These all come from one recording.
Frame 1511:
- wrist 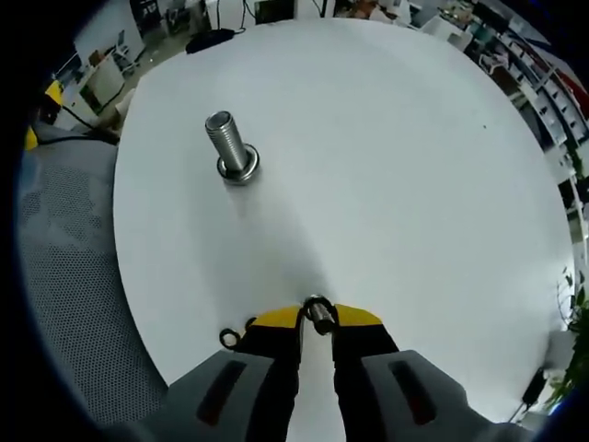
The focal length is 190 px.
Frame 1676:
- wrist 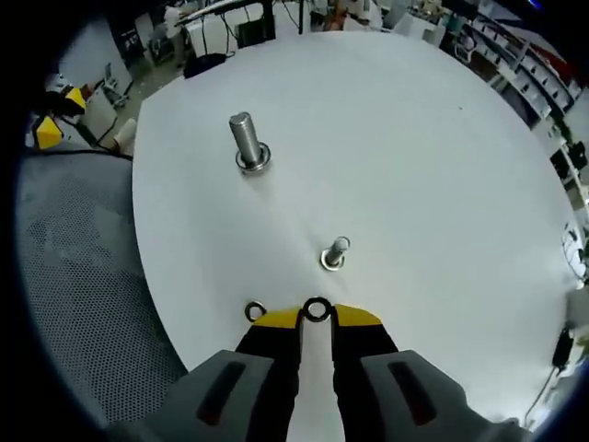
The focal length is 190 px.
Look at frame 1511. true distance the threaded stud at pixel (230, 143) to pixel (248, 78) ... 172 millimeters
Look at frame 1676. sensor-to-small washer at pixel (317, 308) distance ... 123 millimeters
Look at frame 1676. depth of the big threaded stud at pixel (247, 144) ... 158 millimeters
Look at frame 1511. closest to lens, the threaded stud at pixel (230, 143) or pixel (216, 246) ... The threaded stud at pixel (230, 143)
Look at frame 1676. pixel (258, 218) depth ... 178 millimeters
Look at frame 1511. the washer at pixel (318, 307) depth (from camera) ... 126 millimeters
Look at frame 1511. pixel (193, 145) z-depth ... 170 millimeters
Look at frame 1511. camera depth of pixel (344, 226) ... 155 millimeters
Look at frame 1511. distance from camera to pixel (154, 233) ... 143 millimeters
